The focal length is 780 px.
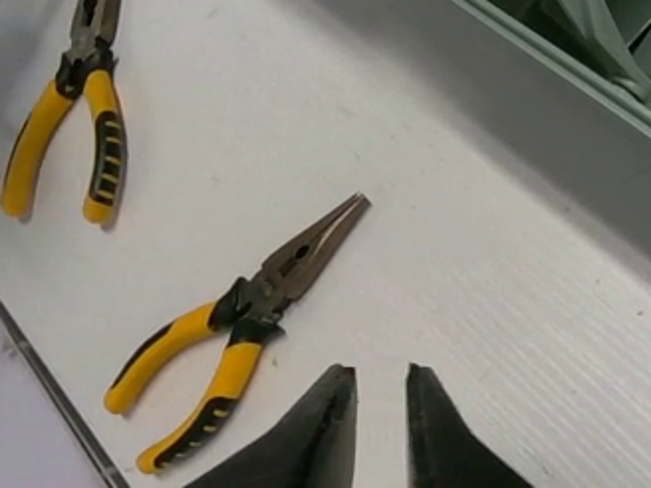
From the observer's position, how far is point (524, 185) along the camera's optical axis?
0.313 m

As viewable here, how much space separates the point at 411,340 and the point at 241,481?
0.241 meters

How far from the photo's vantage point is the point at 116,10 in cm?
45.6

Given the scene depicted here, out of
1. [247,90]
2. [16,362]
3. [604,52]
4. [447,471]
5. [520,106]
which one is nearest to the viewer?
[447,471]

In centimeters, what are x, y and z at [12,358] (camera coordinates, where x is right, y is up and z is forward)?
(-17.1, -6.4, 44.5)

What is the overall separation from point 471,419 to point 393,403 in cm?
3.5

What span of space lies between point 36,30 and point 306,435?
448 mm

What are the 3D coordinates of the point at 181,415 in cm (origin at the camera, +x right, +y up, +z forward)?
(-6.8, -8.3, 37.9)

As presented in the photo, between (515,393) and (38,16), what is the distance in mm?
367

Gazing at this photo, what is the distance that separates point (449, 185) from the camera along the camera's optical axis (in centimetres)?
33.1

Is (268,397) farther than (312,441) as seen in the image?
Yes

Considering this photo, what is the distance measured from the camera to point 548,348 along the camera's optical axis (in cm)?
29.5

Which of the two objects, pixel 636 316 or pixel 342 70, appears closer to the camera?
pixel 636 316

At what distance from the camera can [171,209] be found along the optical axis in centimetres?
40.8

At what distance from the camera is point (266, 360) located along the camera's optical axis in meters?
0.360

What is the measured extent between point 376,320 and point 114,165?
0.174m

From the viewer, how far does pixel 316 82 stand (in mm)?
377

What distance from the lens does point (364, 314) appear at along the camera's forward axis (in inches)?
13.35

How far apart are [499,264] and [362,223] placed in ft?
0.222

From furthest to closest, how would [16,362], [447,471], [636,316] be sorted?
[16,362], [636,316], [447,471]

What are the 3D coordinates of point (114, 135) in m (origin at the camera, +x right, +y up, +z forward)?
(-0.110, 0.056, 0.428)

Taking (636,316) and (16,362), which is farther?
(16,362)

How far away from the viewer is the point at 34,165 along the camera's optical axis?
1.509 feet
